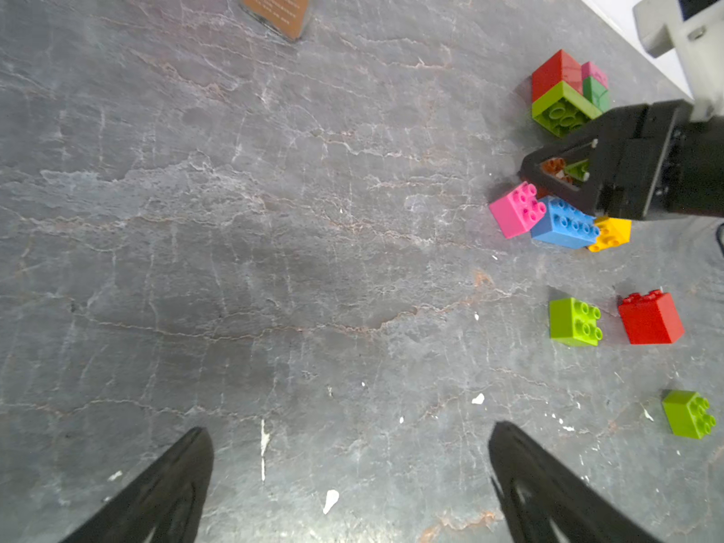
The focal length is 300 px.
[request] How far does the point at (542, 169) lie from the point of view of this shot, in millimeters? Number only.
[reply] 269
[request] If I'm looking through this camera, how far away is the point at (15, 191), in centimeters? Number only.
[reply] 12.3
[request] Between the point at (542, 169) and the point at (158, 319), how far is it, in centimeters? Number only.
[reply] 29.9
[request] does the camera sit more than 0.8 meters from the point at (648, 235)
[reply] No.
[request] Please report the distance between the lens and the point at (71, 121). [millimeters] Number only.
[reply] 138
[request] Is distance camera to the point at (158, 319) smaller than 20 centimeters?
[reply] Yes.
